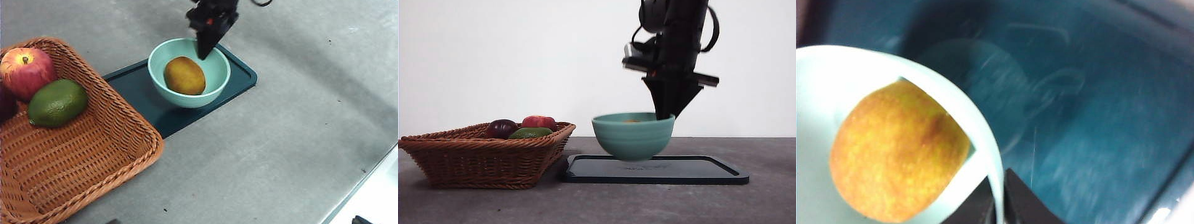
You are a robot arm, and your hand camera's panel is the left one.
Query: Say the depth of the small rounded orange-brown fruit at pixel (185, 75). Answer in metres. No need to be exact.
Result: Roughly 0.53 m
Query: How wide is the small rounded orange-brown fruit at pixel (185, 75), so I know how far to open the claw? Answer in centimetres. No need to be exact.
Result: Roughly 6 cm
